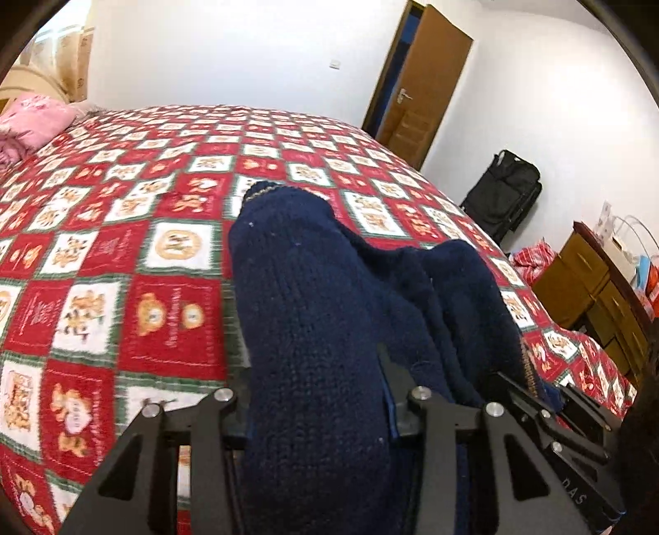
A straight line from the surface at <441, 409> to the surface at <342, 146> would be 0.814 m long.
Of the surface at <221, 360> and the surface at <280, 101>, the one farther from the camera is the surface at <280, 101>.
The surface at <342, 146> sits deeper in the scene than the surface at <441, 409>, by 0.687 m.
